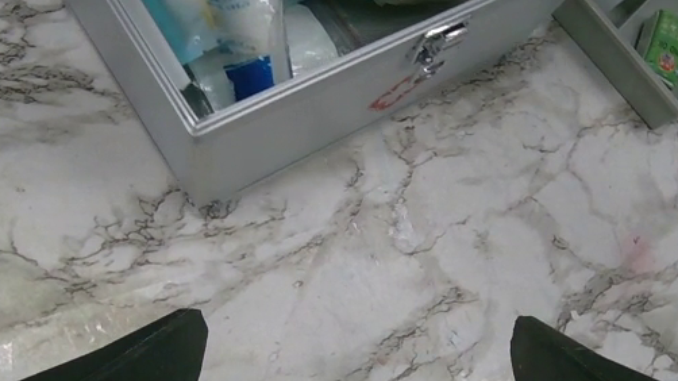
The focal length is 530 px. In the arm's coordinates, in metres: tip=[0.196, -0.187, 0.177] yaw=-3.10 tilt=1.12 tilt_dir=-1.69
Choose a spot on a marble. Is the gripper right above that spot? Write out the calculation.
Marble: at (363, 283)
Where the gripper would land: (275, 356)
Error right in the image ≈ 0.052 m
Error up in the image ≈ 0.045 m
Image right, in the arm's axes = (cos(yaw), sin(yaw)) = (cos(-3.10), sin(-3.10)) = (-0.999, -0.042)
Image up, in the arm's axes = (-sin(yaw), cos(yaw)) = (0.042, -0.999)
Move = error right × image right + error up × image up = 0.052 × (-0.999, -0.042) + 0.045 × (0.042, -0.999) = (-0.050, -0.047) m
Target = tip + move = (0.196, -0.187) + (-0.050, -0.047) = (0.146, -0.234) m
Distance to move = √((-0.050)² + (-0.047)²) = 0.069 m
Lined up (within 0.02 m)? 0.069 ≥ 0.02, so no
